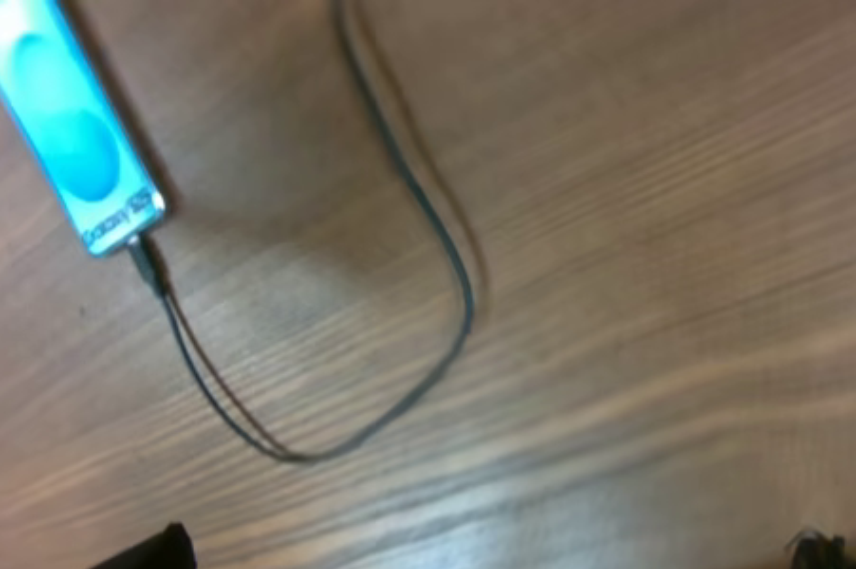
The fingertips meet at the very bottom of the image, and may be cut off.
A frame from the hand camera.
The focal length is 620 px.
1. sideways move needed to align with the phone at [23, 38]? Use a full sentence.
Taken left-right from the claw, the phone at [23, 38] is located 258 mm to the left.
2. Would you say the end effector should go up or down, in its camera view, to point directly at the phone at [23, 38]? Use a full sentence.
In this camera frame, the fingers aim at the phone at [23, 38] once they move up.
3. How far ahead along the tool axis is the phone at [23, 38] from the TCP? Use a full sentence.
In the pointing direction, the distance still to close between the jaws and the phone at [23, 38] is 299 mm.
